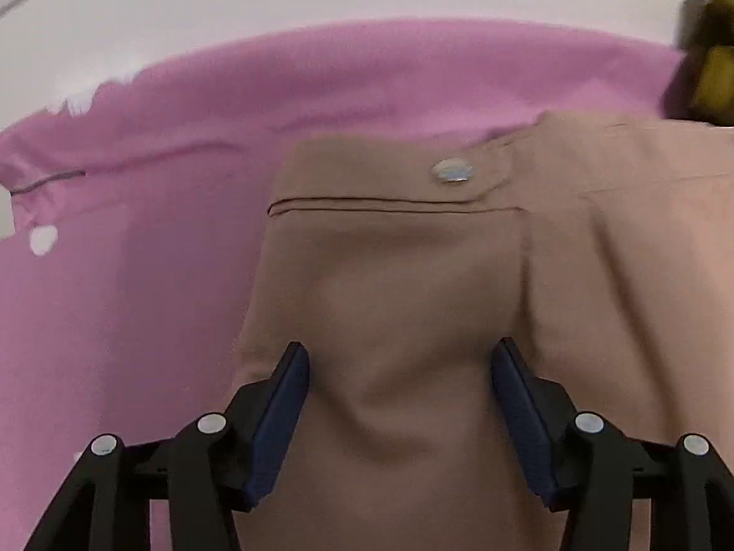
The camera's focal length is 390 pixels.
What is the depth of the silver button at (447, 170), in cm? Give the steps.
Physical size ≈ 1.6 cm
Opposite edges: (431, 170), (473, 170)
Apparent size = 473 - 431 = 42 px
Distance from the camera = focal length × physical size / apparent size = 390 × 1.6 / 42 = 14.9 cm
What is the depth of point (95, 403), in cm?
11.6
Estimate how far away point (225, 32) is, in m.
0.193
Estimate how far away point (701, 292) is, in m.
0.108
